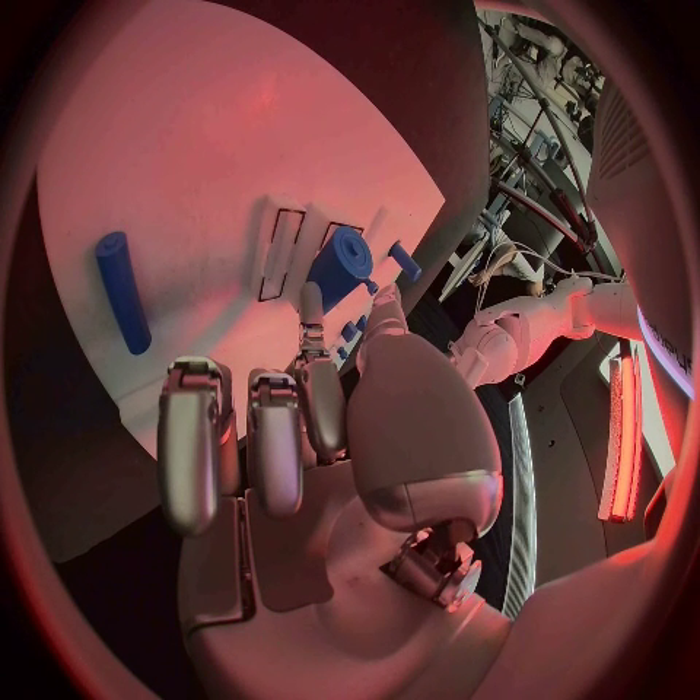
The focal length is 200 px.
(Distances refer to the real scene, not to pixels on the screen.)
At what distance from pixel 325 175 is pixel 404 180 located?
9.7cm

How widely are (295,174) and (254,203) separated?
27 millimetres

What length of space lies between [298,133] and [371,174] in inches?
2.82

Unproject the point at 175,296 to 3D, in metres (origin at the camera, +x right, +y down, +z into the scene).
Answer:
(-0.094, -0.023, 0.084)

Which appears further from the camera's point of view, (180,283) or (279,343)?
(279,343)

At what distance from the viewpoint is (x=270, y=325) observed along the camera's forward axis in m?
0.171

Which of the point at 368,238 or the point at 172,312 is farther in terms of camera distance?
the point at 368,238

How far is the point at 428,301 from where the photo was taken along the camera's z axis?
7.466 ft

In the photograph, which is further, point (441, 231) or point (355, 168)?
point (441, 231)

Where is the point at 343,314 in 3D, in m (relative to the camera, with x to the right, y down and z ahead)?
(-0.001, -0.037, 0.261)

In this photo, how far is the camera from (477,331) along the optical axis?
0.314 m

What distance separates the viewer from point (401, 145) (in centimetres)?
12.4

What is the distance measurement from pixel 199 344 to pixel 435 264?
0.566 metres

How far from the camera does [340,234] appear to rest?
113 millimetres

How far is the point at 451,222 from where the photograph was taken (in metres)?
0.352

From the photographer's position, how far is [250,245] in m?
0.104

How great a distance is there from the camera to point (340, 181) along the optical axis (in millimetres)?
116

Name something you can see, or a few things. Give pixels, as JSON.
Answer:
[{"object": "white plate", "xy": [190, 148]}, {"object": "blue rod", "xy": [123, 290]}]
